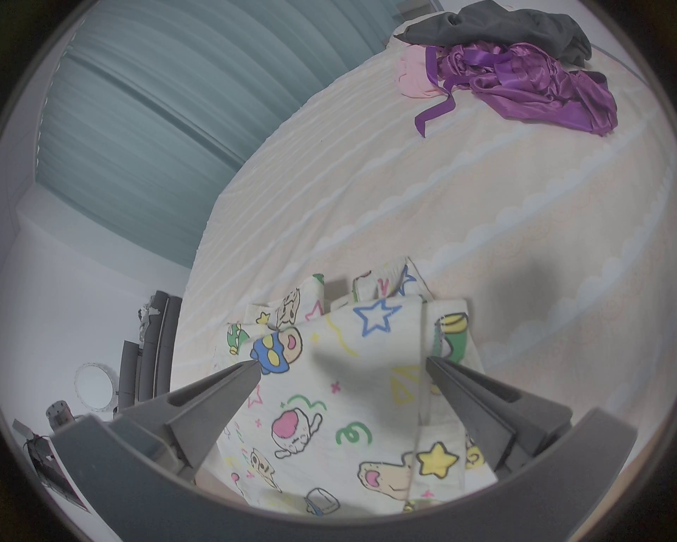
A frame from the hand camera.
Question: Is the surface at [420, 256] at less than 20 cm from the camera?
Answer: Yes.

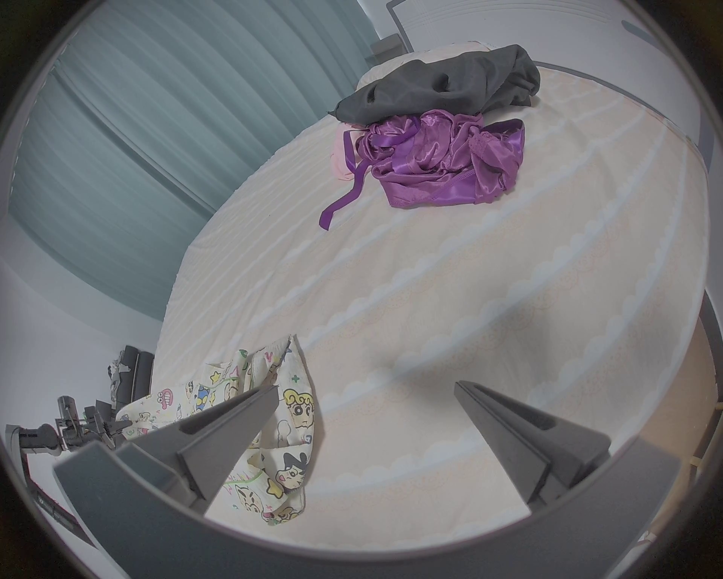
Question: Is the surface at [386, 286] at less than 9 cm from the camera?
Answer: No.

